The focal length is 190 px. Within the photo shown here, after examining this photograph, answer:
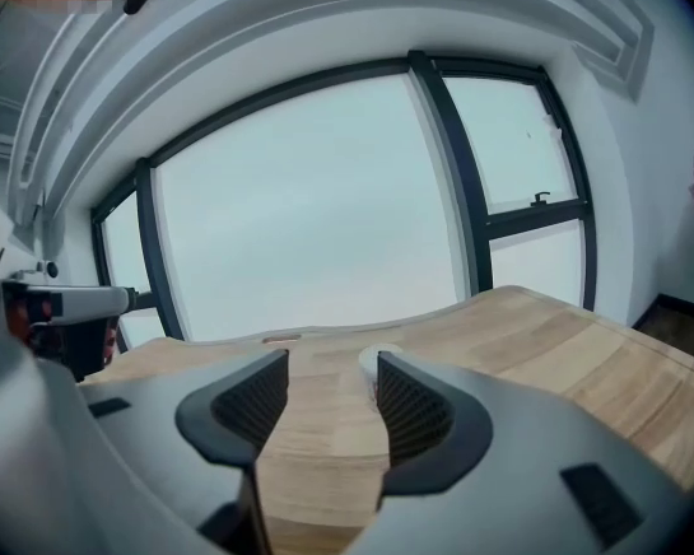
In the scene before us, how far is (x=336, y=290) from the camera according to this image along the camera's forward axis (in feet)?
2.871

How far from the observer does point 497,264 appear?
0.789 m

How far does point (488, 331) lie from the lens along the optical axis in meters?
0.335

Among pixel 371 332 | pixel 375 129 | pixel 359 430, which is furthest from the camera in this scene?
pixel 375 129

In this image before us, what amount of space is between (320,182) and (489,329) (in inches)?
31.33

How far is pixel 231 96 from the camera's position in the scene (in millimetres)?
592

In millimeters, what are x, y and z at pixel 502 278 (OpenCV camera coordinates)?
(747, 16, 800)

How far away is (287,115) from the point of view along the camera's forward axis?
720 mm

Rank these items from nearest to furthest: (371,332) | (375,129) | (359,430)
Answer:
(359,430)
(371,332)
(375,129)

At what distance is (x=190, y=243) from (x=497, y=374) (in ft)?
4.259

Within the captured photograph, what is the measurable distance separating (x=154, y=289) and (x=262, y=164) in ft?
3.174

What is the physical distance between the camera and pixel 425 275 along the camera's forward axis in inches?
33.38

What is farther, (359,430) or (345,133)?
(345,133)

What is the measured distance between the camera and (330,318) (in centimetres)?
90.3

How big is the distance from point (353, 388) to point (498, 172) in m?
1.054

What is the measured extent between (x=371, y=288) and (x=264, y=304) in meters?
0.528

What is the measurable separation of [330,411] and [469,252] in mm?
798

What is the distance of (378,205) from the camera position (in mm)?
795

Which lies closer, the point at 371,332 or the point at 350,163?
the point at 371,332

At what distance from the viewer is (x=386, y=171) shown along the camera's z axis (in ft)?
2.504

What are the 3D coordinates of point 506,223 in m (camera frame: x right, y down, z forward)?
(0.711, -0.224, 0.707)

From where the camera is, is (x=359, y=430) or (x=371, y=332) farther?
(x=371, y=332)

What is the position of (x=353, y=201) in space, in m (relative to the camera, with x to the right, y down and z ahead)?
(0.030, -0.328, 0.795)
